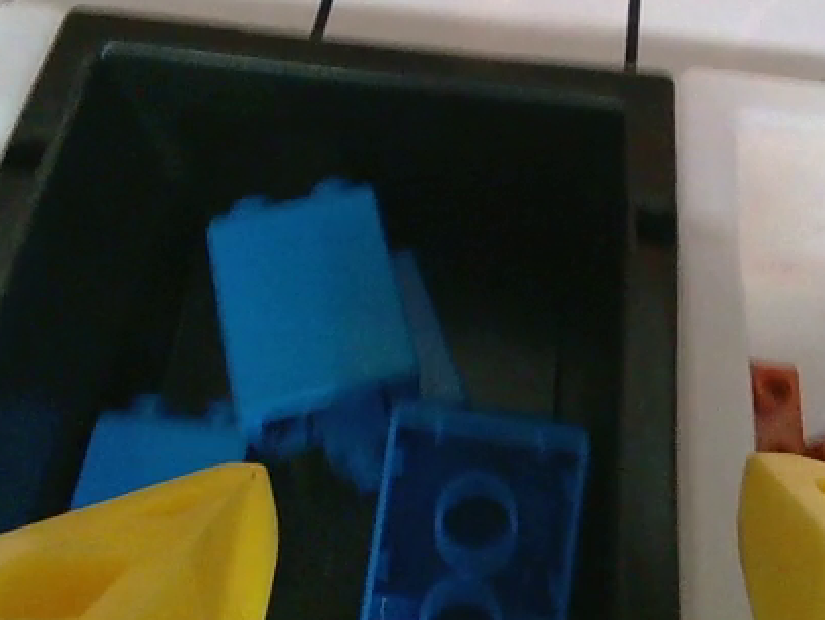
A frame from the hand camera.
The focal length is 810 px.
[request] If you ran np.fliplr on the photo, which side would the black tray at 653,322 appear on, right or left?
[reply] Left
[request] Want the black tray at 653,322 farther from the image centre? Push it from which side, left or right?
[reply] Left
